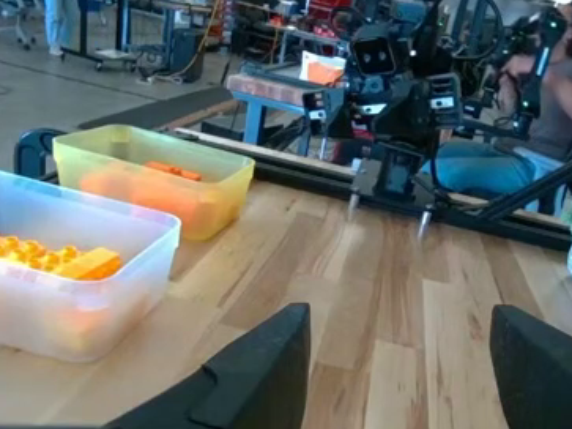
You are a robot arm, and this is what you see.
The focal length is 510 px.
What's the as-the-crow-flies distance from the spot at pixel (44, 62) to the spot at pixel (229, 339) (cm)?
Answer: 510.3
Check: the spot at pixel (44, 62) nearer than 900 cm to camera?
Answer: yes
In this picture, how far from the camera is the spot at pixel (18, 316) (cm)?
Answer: 34.7
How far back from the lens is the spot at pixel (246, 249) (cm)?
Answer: 55.2
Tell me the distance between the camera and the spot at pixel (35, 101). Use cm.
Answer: 373.0
